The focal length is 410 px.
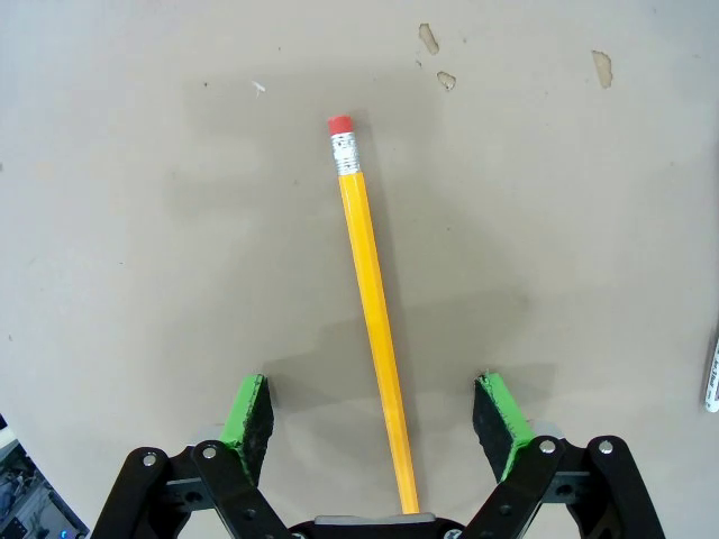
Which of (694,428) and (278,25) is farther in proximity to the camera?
(694,428)

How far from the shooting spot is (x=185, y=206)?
130 mm

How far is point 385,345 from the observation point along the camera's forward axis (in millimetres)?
137

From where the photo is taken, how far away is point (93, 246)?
13.8cm

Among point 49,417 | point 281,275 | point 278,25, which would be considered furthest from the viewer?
point 49,417

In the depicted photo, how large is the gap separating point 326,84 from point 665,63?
11.8 cm

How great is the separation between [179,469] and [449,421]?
0.103 m

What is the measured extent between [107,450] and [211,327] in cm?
12.1

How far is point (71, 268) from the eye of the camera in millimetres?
143

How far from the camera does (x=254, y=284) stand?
138 millimetres

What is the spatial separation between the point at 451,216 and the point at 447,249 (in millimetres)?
11

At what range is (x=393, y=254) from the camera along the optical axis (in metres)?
0.130

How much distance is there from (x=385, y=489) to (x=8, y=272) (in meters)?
0.212

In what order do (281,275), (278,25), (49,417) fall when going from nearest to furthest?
(278,25), (281,275), (49,417)

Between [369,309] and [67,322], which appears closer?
[369,309]

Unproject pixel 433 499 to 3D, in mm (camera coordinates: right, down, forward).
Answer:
(35, 105, 168)

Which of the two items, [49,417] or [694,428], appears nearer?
[694,428]

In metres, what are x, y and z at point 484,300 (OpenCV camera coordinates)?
(0.043, 0.009, 0.133)

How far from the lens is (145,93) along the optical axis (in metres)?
0.117

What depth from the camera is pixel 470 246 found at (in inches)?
5.01

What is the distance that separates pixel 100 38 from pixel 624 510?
0.212m

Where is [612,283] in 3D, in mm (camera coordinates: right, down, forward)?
(91, 3, 126)

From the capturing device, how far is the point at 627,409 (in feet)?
0.471
